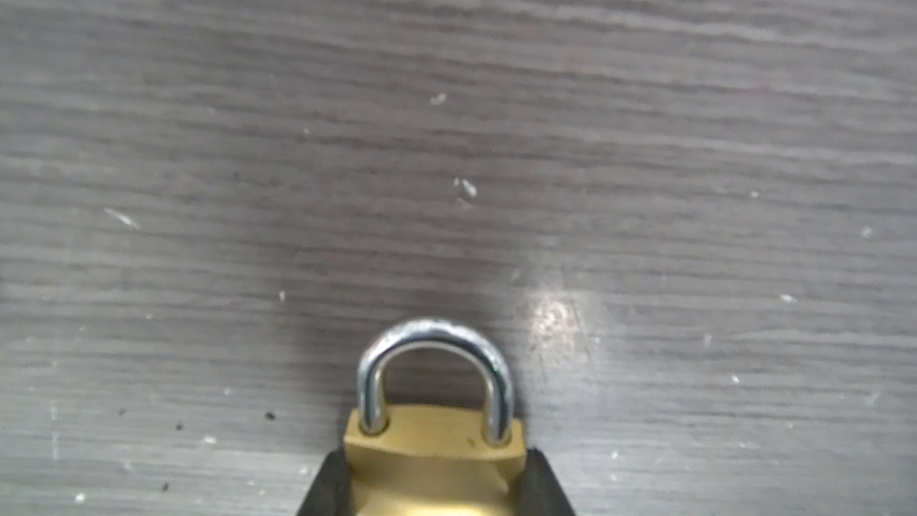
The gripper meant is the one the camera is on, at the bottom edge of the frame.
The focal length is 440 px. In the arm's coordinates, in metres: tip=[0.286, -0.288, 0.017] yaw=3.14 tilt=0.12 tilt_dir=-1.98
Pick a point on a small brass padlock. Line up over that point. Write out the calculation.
Small brass padlock: pixel (436, 439)
Where the gripper would land: (427, 483)
Gap right in the picture ≈ 0.001 m
Gap up in the picture ≈ 0.013 m
Picture right, in the arm's axes = (cos(yaw), sin(yaw)) = (cos(3.14), sin(3.14)) = (-1.000, 0.002)
Picture up, in the arm's axes = (-sin(yaw), cos(yaw)) = (-0.002, -1.000)
Move = gap right × picture right + gap up × picture up = 0.001 × (-1.000, 0.002) + 0.013 × (-0.002, -1.000) = (-0.001, -0.013) m
Goal = tip + move = (0.286, -0.288) + (-0.001, -0.013) = (0.285, -0.301) m
Length of the move = √((-0.001)² + (-0.013)²) = 0.013 m
Lined up to begin with (within 0.02 m)? 0.013 < 0.02, so yes
